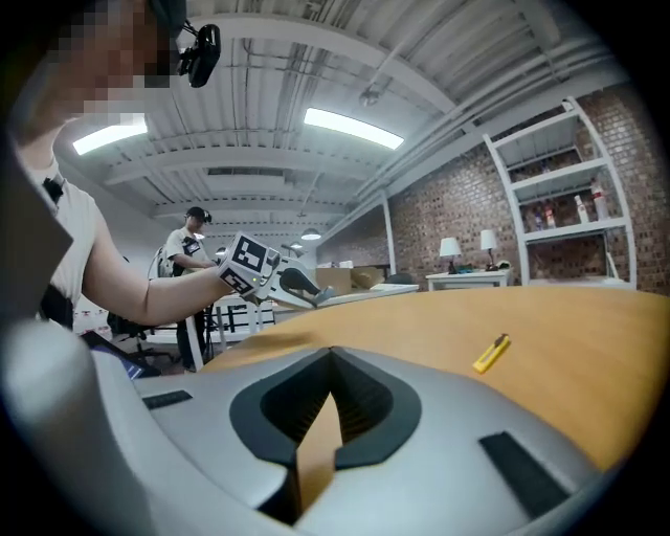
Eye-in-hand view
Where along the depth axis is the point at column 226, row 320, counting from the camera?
228.3 cm
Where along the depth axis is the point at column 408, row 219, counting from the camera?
261.4 cm
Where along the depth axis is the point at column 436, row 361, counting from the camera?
16.6 cm
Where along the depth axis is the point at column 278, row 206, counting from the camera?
365.8 cm
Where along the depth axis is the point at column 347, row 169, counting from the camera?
251.4 cm
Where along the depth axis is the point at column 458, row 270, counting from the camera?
133.6 cm
